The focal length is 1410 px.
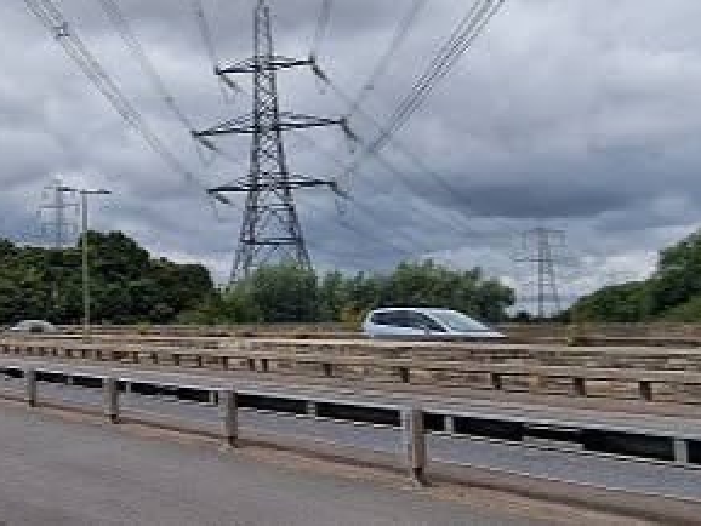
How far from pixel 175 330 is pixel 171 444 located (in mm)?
43254

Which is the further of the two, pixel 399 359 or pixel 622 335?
pixel 622 335

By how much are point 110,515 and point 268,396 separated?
403 centimetres

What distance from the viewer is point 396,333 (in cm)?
3411

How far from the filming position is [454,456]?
1040 cm

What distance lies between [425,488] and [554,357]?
15.6 meters

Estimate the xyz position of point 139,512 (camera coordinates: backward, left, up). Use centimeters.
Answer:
(-901, 135, -161)

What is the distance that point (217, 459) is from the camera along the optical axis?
12214 millimetres

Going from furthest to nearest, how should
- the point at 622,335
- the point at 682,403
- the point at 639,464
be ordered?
the point at 622,335, the point at 682,403, the point at 639,464

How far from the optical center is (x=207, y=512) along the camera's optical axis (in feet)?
29.6

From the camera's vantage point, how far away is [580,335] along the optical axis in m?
31.7

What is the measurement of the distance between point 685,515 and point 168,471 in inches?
160

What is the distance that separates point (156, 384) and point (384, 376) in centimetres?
1320

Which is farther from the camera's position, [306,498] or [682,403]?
[682,403]

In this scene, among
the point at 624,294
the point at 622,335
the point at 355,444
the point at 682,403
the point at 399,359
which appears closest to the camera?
the point at 355,444

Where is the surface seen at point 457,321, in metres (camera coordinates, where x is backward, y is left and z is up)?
(-33.92, -2.36, -1.35)

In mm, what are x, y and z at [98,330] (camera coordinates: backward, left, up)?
(-62021, 11121, -3031)

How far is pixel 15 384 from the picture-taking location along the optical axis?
23.3m

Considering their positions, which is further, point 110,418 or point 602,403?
point 602,403

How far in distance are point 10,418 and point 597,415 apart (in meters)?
7.23

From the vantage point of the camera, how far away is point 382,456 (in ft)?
39.0

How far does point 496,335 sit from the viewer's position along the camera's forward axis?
31922 mm

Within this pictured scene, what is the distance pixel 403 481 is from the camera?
10.7 meters
